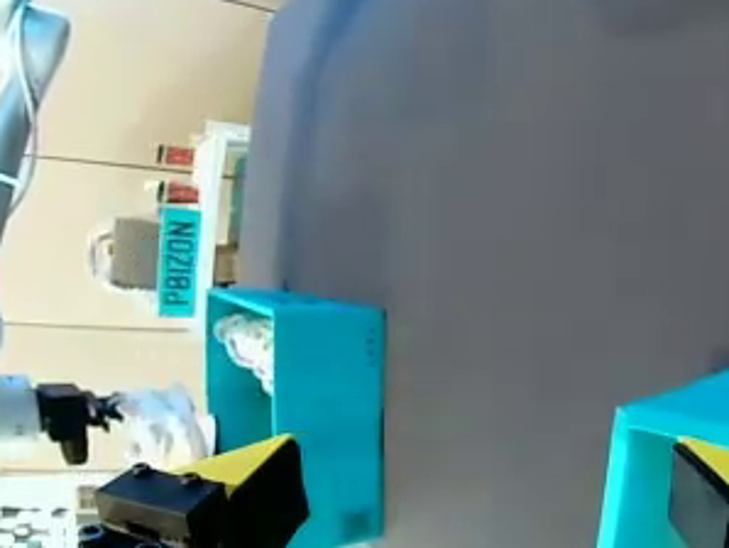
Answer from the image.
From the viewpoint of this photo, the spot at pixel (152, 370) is 2.54m away.
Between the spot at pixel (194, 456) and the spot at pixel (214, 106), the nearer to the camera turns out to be the spot at pixel (194, 456).
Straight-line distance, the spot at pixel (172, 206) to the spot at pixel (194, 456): 1.46m.
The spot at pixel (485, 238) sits 0.46m from the camera.
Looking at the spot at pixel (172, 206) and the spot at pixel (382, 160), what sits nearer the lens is the spot at pixel (382, 160).
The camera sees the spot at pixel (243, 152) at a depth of 2.04m.
